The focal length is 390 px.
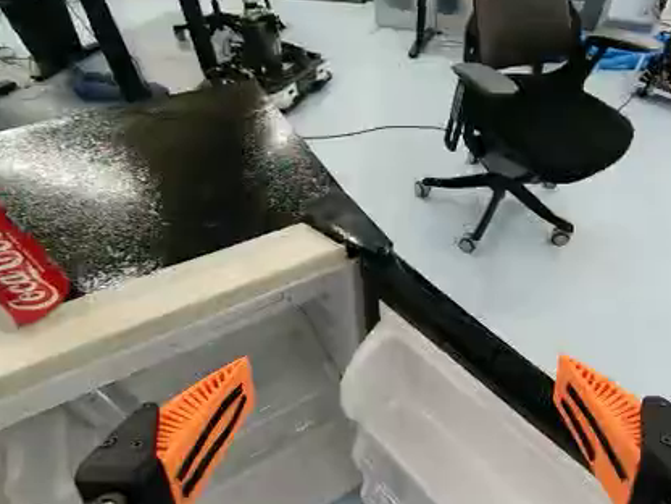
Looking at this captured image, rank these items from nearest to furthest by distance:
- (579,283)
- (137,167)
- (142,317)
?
(142,317)
(137,167)
(579,283)

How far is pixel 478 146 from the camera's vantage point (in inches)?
50.17

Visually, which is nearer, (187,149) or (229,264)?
(229,264)

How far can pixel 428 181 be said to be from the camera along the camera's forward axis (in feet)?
5.35

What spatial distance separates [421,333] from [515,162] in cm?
103.5

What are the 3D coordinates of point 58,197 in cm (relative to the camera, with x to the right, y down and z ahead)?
(-26.7, -5.1, 43.4)

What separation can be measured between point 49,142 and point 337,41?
3065mm

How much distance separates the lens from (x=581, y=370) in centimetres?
13.8

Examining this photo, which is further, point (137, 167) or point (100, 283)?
point (137, 167)

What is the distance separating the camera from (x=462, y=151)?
191.5 cm

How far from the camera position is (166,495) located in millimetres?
123

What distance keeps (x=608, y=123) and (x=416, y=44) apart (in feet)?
6.63

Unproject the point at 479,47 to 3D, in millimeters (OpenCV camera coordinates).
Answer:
(442, -621, 1161)

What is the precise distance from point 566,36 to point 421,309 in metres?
1.43

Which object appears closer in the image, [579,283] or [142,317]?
[142,317]

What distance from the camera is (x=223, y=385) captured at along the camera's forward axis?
0.16m

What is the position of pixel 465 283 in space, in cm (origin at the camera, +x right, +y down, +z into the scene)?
(46.3, 11.2, 131.1)

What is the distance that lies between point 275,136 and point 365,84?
228.1 centimetres

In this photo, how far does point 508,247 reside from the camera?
1.40 metres

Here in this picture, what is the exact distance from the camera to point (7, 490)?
1.470 ft

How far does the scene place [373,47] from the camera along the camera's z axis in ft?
9.98

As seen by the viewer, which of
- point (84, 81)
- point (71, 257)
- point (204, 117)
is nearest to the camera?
point (71, 257)

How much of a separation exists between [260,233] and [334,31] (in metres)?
3.44
